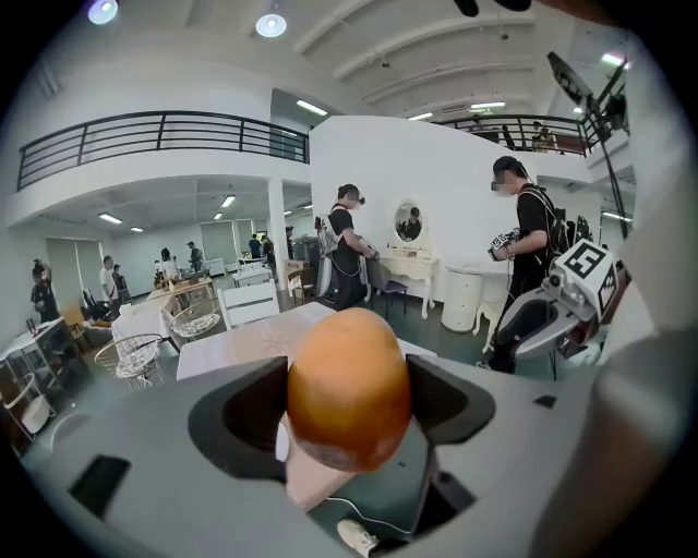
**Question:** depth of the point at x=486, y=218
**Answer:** Approximately 5.5ft.

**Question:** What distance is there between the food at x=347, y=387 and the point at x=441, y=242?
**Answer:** Somewhere around 8.2ft.

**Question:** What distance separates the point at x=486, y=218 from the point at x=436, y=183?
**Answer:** Somewhere around 2.7ft.

